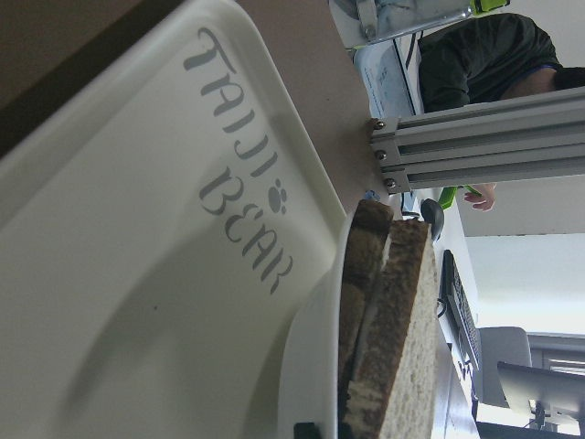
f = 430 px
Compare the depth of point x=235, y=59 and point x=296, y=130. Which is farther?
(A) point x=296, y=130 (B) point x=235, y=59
A
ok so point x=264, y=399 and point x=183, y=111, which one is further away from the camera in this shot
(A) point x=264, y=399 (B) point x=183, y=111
A
